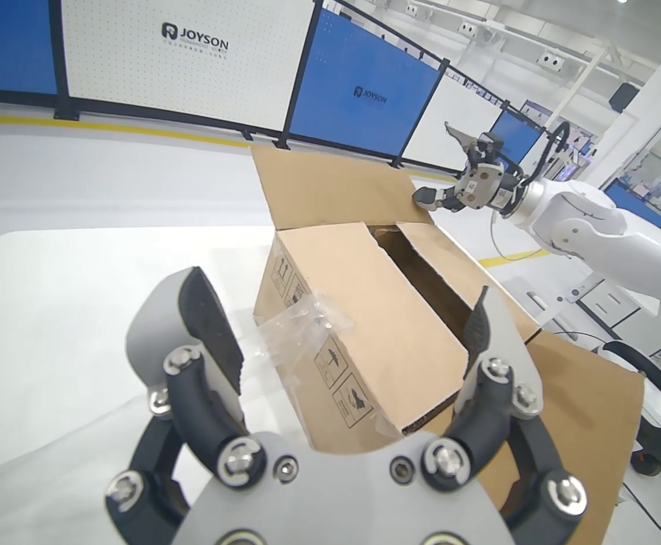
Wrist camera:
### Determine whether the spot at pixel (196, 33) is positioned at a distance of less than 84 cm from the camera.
nope

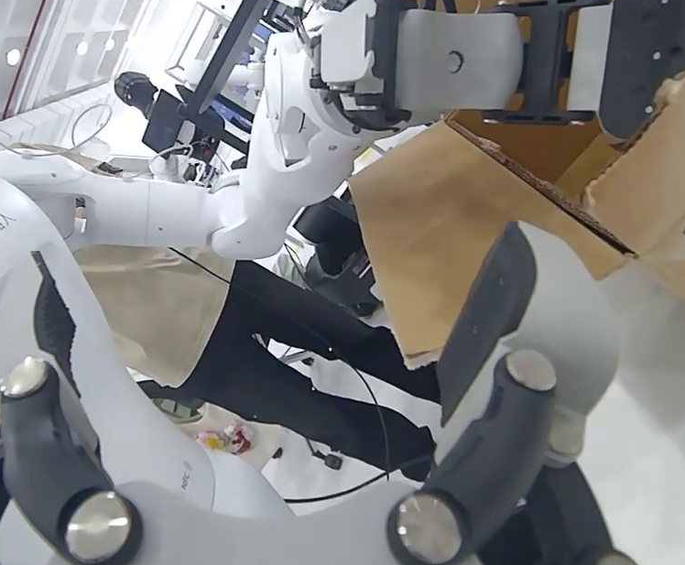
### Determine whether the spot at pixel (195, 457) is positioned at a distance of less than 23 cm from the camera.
nope

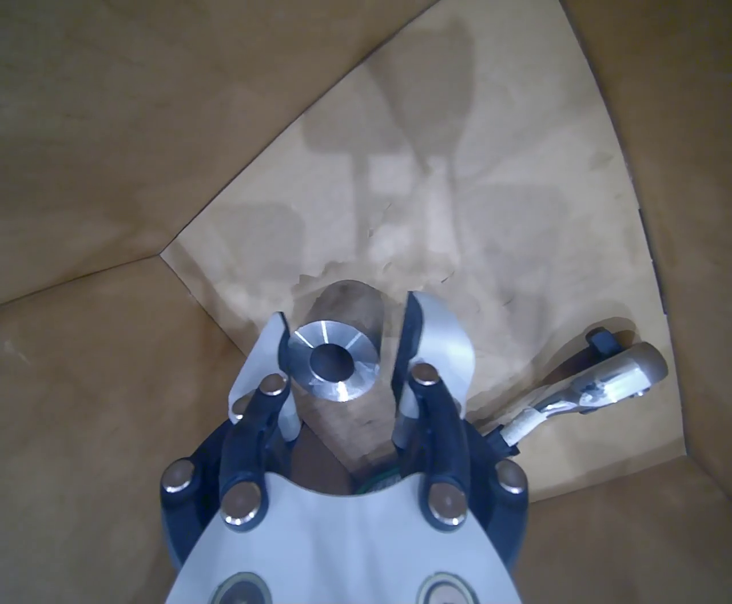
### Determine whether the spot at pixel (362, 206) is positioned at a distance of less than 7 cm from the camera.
nope

